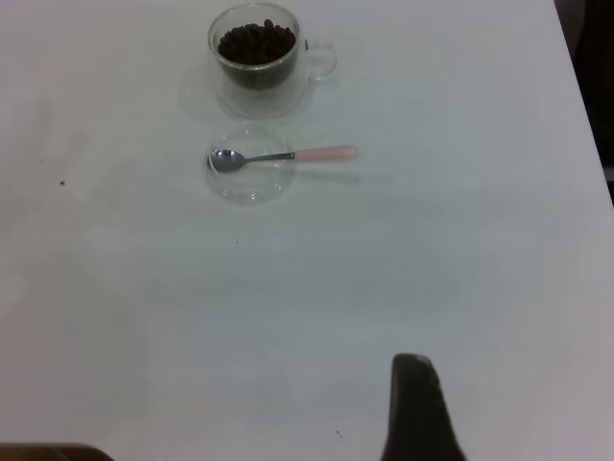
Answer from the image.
[request] Depth reading at the spot at pixel (524, 322) in inches? No need to be exact. Leave out the unit.
[reply] 19
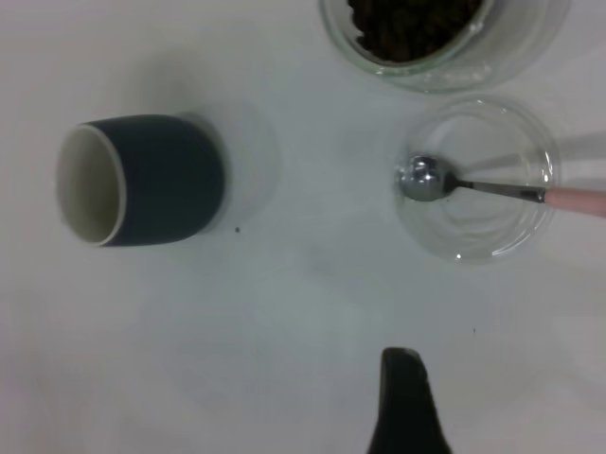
[request] Depth reading at the spot at pixel (486, 426) in inches? No need to be exact. Leave out the unit.
[reply] 13
